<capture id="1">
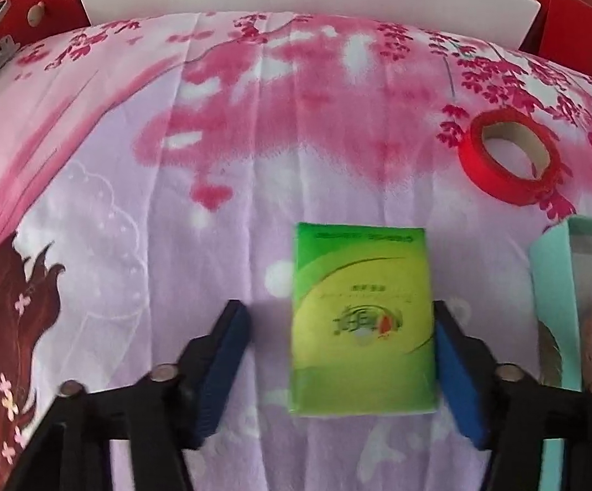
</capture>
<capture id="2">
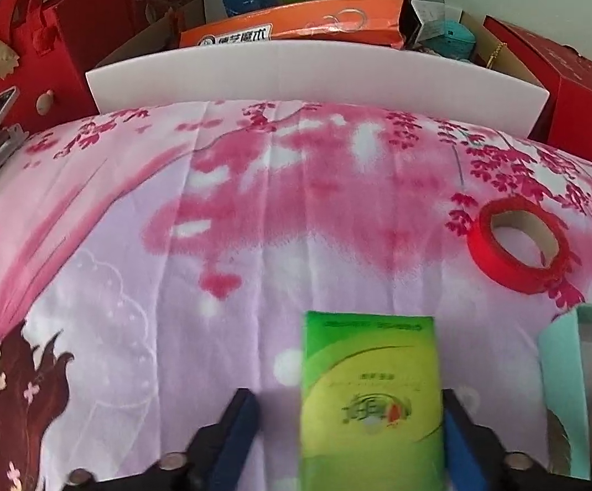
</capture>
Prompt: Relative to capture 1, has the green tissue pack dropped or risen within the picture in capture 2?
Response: dropped

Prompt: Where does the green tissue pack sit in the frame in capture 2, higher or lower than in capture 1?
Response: lower

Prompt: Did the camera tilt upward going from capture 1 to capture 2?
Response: yes

